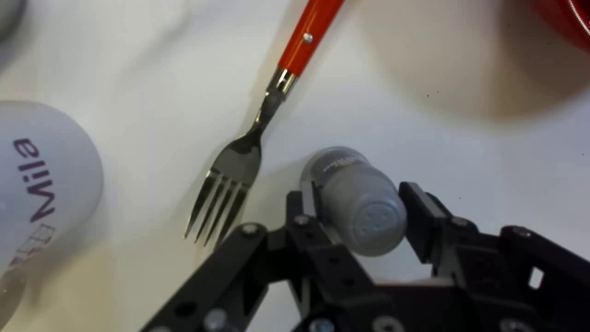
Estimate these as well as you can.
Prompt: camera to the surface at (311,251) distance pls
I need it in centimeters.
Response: 10 cm

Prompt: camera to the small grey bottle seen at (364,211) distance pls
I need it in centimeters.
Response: 13 cm

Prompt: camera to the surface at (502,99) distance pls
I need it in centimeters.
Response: 20 cm

